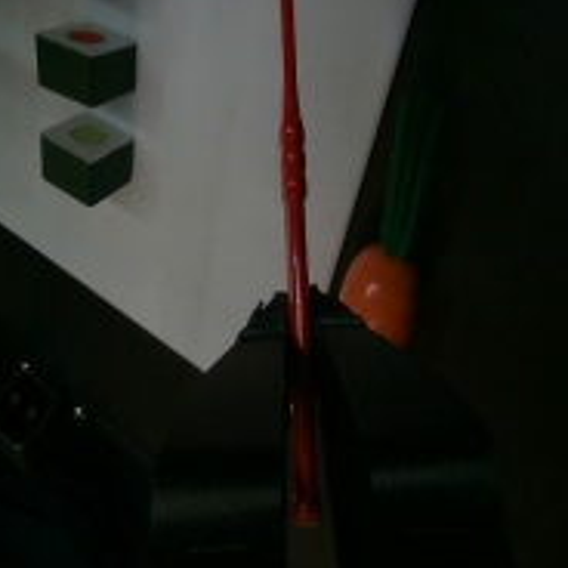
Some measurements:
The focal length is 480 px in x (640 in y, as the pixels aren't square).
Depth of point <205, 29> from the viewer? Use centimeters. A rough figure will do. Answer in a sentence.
Seen from the camera, point <205, 29> lies at a depth of 24 centimeters.
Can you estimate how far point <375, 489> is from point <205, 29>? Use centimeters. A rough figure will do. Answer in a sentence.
The vector from point <205, 29> to point <375, 489> has a length of 22 centimeters.
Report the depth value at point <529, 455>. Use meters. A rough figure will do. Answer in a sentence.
The distance between the lens and point <529, 455> is 0.25 meters.
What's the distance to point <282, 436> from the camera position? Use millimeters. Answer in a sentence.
In this image, the depth of point <282, 436> is roughly 81 millimeters.
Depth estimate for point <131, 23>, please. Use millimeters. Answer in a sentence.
Along the camera's viewing axis, point <131, 23> is 264 millimeters out.
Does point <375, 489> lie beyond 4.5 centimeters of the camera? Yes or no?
Yes
